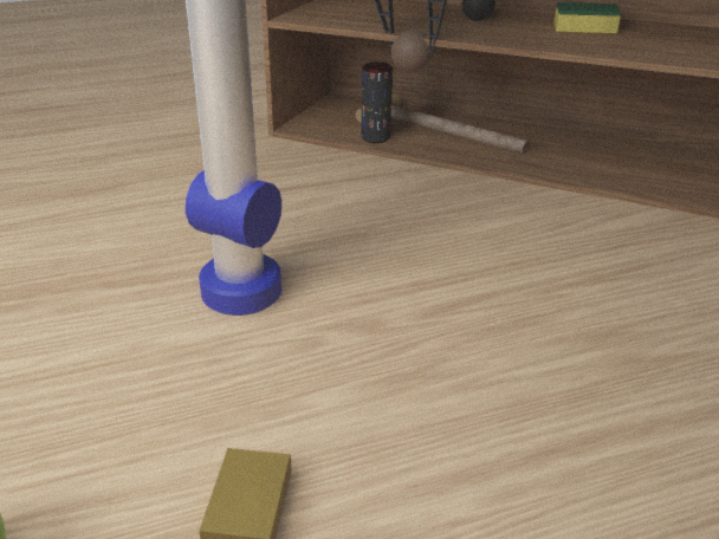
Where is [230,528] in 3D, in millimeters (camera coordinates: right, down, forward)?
(-106, 212, 596)

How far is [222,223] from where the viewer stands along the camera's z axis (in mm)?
819

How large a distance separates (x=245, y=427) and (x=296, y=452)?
61 mm

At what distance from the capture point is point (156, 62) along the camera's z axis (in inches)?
69.21

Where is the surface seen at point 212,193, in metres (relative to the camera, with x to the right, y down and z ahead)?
(-0.167, -0.086, 0.819)

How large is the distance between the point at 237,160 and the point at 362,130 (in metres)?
0.547

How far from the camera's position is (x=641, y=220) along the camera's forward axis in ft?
3.587

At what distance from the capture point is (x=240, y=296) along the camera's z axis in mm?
861

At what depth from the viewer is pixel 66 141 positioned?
1.336 metres

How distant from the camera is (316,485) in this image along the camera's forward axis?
66.4 centimetres

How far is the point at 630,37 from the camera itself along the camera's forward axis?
114.6 centimetres

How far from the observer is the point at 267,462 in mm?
656

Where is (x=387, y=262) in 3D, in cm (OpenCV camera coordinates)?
(3.7, -0.9, 98.6)

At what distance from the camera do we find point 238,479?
63.9 cm
